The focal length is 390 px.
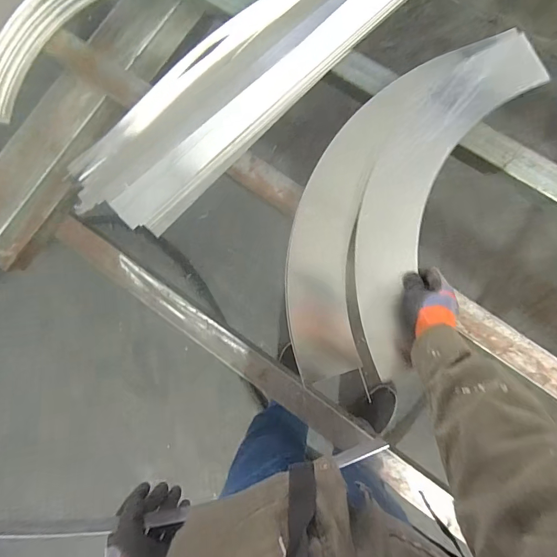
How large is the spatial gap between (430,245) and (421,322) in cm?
87.8

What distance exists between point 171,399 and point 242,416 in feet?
0.792

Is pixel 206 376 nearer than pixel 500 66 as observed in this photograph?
No

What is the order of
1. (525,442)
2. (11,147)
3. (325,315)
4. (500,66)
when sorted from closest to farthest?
1. (525,442)
2. (500,66)
3. (11,147)
4. (325,315)

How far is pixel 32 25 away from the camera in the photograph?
0.682 m

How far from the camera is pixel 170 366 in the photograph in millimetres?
1352

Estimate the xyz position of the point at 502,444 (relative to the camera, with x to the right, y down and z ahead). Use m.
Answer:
(0.220, 0.161, 0.409)

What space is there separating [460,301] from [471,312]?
0.024 metres

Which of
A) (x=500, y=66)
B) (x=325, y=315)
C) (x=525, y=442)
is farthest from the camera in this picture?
(x=325, y=315)

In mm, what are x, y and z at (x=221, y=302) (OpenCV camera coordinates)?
(-208, 81, 1435)

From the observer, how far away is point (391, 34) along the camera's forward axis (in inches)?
54.22

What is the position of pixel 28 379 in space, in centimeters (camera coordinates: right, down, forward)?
(-88.0, 34.9, 140.5)

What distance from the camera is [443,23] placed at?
1.371 m

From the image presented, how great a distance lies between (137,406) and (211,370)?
0.909ft

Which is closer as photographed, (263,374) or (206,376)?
(263,374)

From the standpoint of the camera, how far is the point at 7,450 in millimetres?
1376

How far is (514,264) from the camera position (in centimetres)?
131.5

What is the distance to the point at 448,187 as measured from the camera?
128.8cm

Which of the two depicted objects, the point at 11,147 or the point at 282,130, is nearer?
the point at 11,147

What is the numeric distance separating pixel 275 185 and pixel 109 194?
325mm

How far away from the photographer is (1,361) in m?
1.414

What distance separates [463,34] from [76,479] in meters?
2.057

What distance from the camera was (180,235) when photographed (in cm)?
137.0
